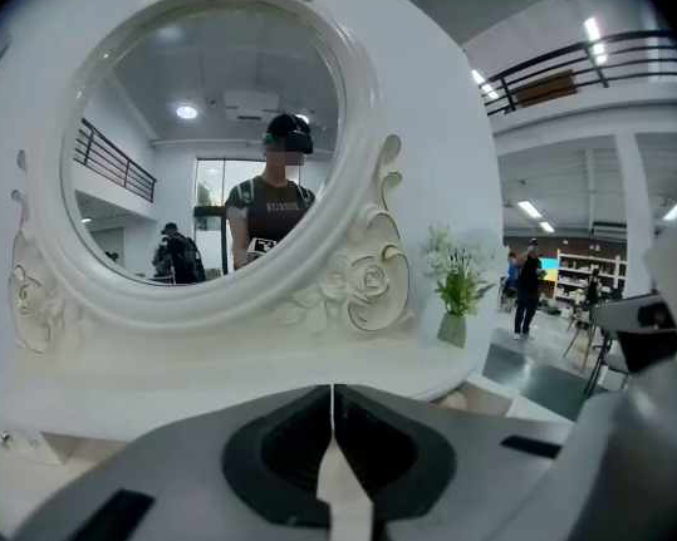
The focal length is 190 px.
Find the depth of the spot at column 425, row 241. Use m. Roughly 0.30 m from the viewpoint.
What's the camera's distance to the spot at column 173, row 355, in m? Its depth is about 0.17 m.
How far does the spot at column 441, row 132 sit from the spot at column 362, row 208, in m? 0.40 m or so.
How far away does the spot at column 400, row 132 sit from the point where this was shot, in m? Depth: 0.35 m.
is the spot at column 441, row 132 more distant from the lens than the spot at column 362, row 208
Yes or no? Yes
